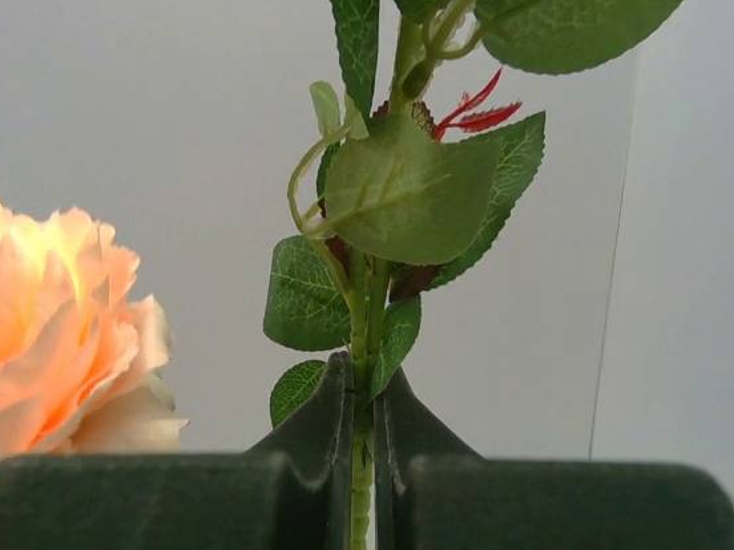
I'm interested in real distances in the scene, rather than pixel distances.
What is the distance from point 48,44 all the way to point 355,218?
42.4 cm

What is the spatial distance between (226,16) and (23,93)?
170 millimetres

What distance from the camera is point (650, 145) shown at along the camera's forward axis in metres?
0.463

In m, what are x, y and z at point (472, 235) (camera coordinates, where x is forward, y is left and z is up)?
(0.095, -0.019, 0.007)

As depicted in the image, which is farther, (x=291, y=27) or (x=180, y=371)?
(x=180, y=371)

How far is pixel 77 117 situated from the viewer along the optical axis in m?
0.424

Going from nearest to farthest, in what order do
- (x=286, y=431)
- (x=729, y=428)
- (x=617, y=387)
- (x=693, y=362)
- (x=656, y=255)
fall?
1. (x=286, y=431)
2. (x=729, y=428)
3. (x=693, y=362)
4. (x=656, y=255)
5. (x=617, y=387)

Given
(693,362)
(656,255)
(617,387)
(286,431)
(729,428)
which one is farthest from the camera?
(617,387)

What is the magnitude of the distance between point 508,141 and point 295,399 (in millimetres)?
84

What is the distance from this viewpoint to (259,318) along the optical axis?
19.40 inches

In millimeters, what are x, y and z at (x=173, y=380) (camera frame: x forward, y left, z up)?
(496, 185, -101)

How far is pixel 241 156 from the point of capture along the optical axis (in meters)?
0.451

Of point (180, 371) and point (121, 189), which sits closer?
point (121, 189)

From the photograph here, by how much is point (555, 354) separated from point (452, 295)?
0.139 meters

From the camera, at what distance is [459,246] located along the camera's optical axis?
0.315 feet

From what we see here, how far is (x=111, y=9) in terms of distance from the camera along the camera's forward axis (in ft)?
1.335

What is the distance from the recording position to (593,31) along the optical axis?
0.315ft

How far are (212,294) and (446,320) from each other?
228 mm

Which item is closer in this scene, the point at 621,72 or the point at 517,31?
the point at 517,31

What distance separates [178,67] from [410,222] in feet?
1.304

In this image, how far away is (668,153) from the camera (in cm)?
44.4

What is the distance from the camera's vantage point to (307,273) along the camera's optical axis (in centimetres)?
13.1

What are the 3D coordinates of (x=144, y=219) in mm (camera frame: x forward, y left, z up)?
(453, 192, 47)
